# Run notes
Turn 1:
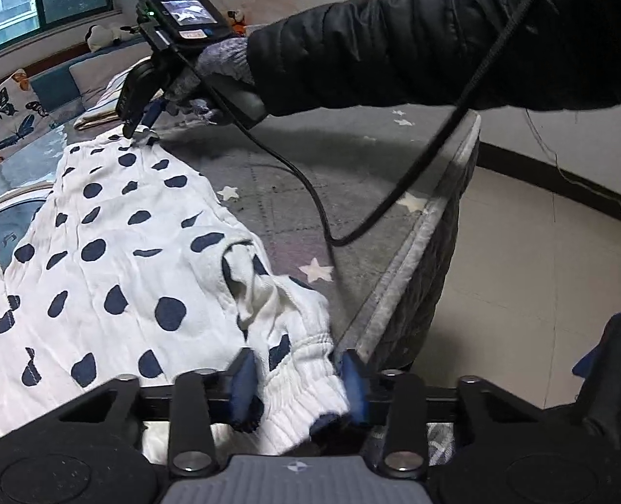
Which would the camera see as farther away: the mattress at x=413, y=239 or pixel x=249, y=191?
pixel x=249, y=191

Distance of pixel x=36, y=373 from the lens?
6.0 inches

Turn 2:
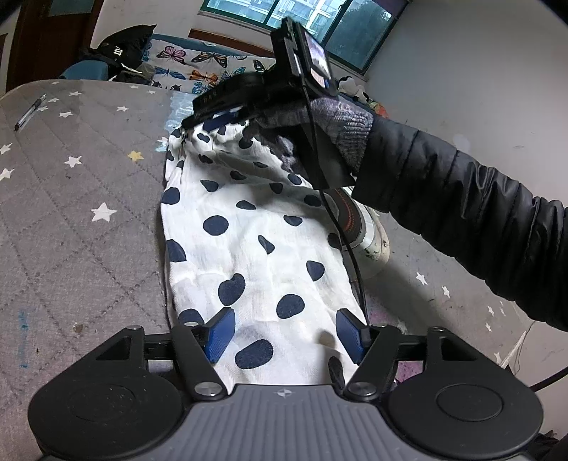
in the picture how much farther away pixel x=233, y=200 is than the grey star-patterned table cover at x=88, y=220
2.9 inches

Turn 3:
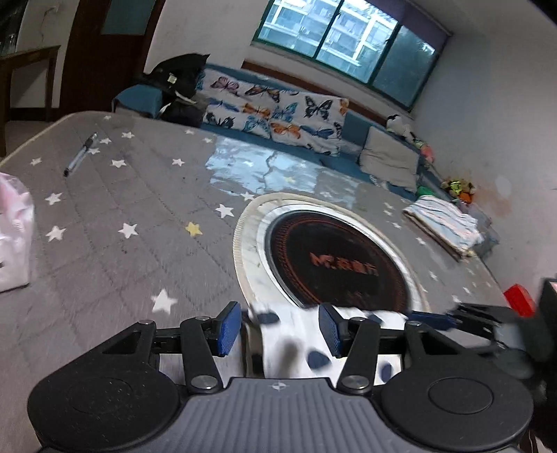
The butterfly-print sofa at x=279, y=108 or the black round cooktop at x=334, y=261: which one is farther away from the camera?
the butterfly-print sofa

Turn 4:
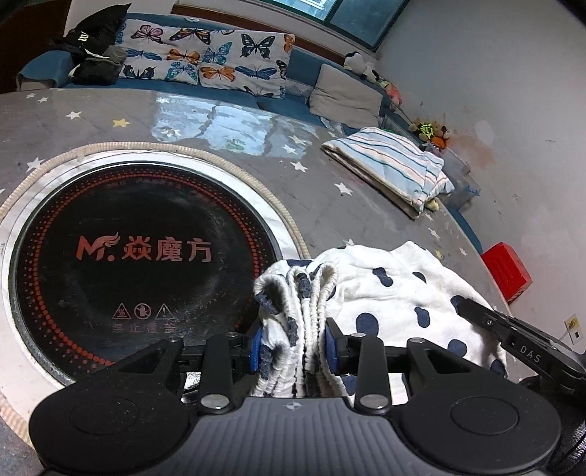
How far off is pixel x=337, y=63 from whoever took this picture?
71.9 inches

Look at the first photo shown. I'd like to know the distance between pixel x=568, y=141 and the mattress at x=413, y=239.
64.9 inches

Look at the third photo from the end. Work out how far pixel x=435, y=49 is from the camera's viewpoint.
67.9 inches

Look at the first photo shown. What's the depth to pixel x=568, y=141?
51.7 inches

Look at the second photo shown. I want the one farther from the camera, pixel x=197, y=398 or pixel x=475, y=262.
pixel x=475, y=262

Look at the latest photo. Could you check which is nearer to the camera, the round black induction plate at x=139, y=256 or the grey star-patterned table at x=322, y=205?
the round black induction plate

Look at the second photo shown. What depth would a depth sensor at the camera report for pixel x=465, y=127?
63.9 inches

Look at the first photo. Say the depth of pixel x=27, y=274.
8.5 inches

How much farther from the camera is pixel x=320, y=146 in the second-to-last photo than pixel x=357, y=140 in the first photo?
57.6 inches

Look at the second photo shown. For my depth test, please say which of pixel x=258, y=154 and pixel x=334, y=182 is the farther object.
pixel x=258, y=154

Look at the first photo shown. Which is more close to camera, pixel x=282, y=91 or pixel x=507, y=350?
pixel x=282, y=91

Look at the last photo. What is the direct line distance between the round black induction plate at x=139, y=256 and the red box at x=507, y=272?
60.2 inches

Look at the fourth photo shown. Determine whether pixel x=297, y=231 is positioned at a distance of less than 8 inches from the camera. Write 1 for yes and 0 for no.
0

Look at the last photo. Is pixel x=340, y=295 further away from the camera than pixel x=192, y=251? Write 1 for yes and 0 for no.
0

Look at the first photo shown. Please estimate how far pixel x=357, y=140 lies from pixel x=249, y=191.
5.4 inches

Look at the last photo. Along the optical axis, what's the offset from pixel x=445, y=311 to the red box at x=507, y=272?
35.1 inches

